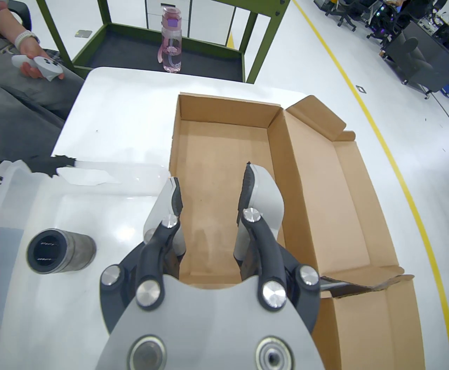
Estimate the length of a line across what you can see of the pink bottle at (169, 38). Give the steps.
Physical span ≈ 7.4 cm
Edges: (162, 38), (182, 38)
Apparent span = 182 − 162 = 20 px
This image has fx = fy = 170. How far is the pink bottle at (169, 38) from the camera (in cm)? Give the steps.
Distance = focal length × physical span ÷ apparent span = 170 × 7.4 ÷ 20 = 62.9 cm
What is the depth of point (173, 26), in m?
0.559
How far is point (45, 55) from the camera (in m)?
0.422
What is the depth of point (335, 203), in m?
0.317
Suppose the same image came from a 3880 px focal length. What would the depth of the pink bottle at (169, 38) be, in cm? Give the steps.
Distance = focal length × physical span ÷ apparent span = 3880 × 7.4 ÷ 20 = 1435.6 cm
